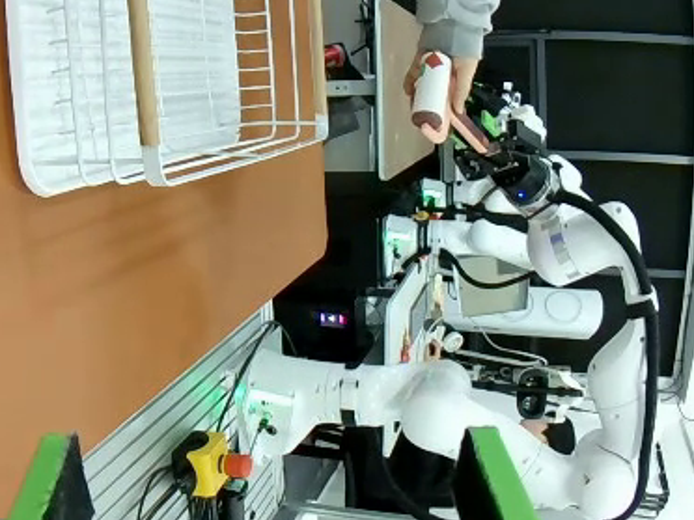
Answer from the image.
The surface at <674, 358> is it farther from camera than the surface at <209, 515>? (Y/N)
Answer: Y
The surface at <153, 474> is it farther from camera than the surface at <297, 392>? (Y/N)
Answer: N
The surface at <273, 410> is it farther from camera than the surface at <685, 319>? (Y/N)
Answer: N
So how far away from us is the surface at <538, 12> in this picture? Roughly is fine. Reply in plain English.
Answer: Estimated at 3375 millimeters.
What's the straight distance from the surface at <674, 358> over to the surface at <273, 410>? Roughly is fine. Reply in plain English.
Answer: The distance is about 3515 millimeters.
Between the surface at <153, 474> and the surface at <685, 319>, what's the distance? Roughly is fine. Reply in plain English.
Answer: ~3687 millimeters
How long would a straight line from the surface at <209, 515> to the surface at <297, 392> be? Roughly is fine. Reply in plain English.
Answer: 252 millimeters or so.
